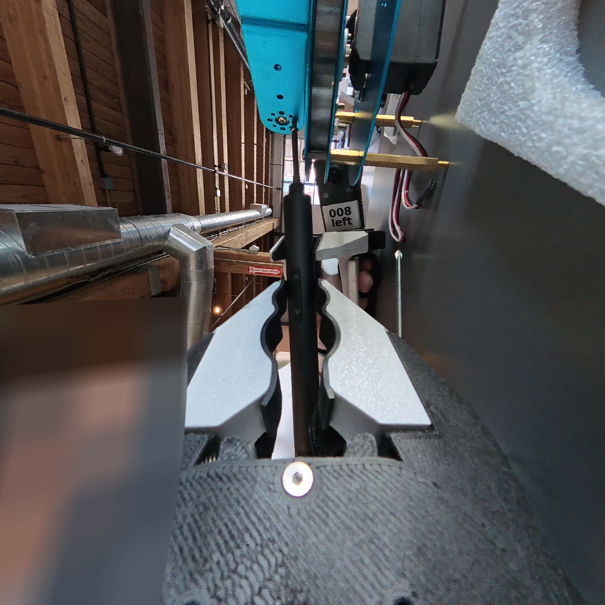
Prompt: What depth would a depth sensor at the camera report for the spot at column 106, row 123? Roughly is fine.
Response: 8 ft

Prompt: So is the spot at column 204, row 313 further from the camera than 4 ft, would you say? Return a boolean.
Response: true

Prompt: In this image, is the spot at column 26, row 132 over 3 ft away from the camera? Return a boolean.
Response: true

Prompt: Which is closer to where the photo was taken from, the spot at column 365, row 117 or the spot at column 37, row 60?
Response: the spot at column 365, row 117

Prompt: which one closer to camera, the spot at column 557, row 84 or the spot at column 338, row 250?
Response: the spot at column 557, row 84

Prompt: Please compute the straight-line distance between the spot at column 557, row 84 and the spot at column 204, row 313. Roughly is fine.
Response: 10 ft

